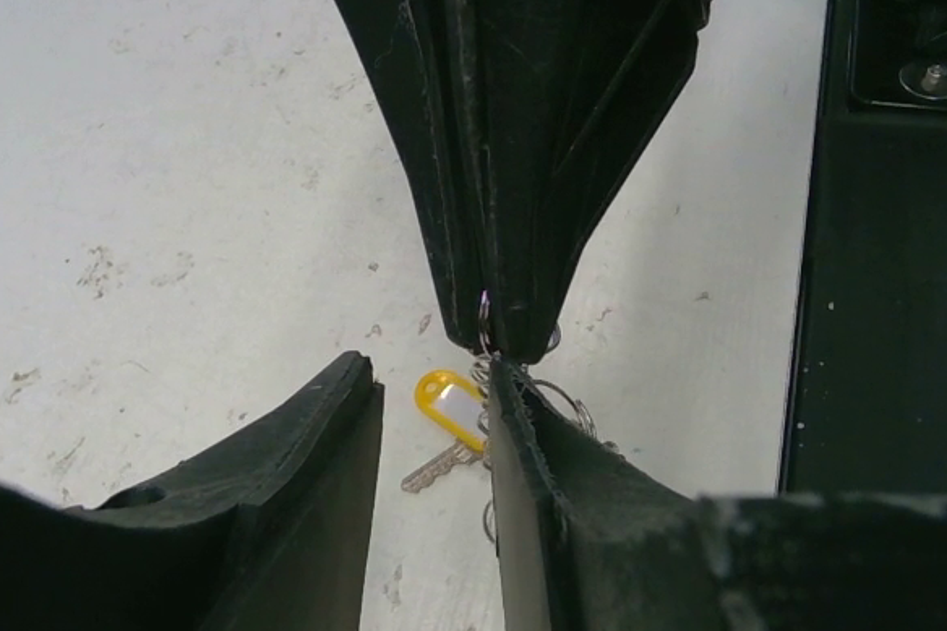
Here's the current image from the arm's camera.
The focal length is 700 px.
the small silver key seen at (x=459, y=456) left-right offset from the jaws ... right by 0.007 m
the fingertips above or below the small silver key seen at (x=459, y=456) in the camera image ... above
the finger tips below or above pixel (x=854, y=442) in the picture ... above
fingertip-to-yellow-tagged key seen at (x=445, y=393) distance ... 0.154 m
